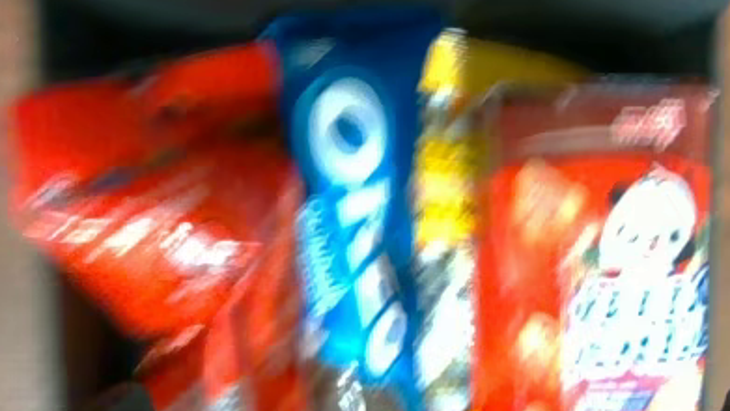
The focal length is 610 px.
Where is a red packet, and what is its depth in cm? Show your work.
Pixel: (598, 187)
Endpoints: (480, 308), (706, 315)
Apparent span = √((706 - 480)² + (315 - 308)²) = 226 px
Real span ≈ 6.6 cm
Depth = focal length × real span / apparent span = 610 × 6.6 / 226 = 17.8 cm
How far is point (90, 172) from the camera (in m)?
0.15
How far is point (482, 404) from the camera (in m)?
0.19
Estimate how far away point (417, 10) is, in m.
0.19
